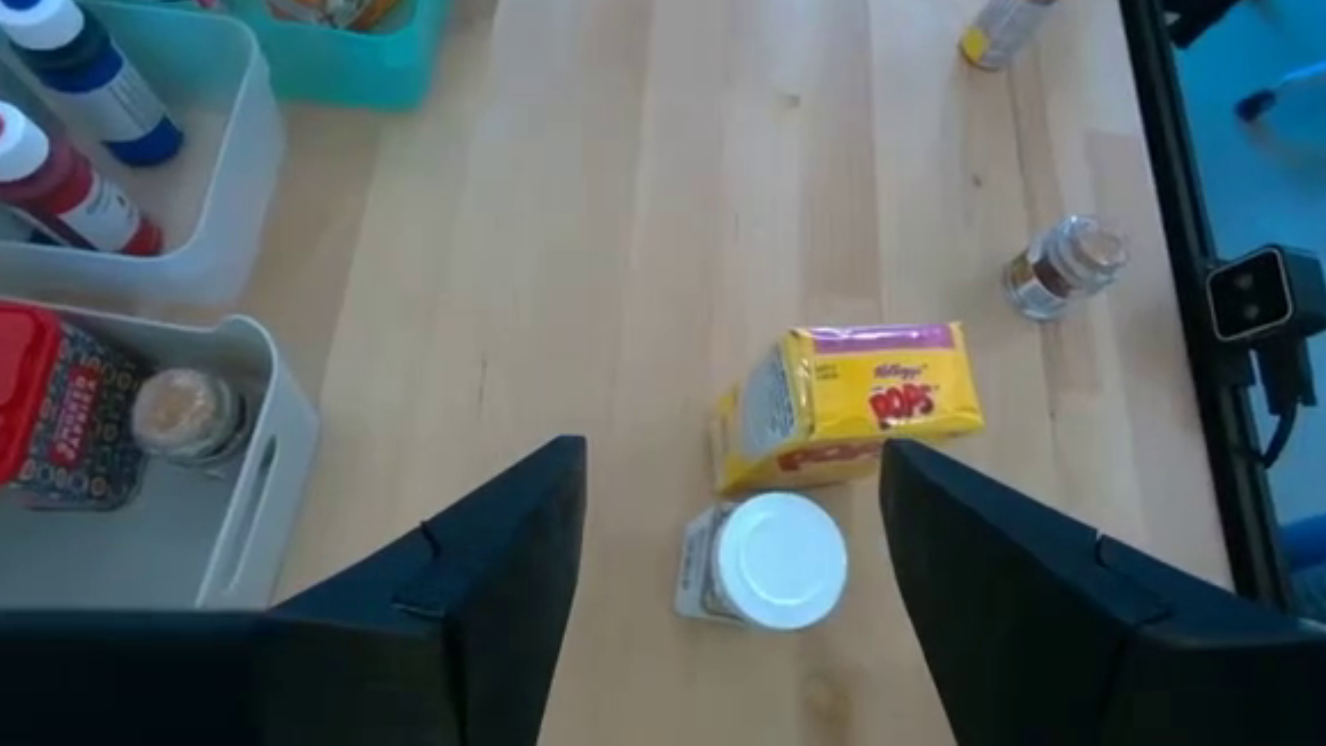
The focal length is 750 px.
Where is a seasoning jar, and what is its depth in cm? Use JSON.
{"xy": [767, 568], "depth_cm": 24.8}
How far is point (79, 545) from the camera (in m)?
0.314
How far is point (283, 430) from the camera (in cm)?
29.4
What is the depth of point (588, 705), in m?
0.322
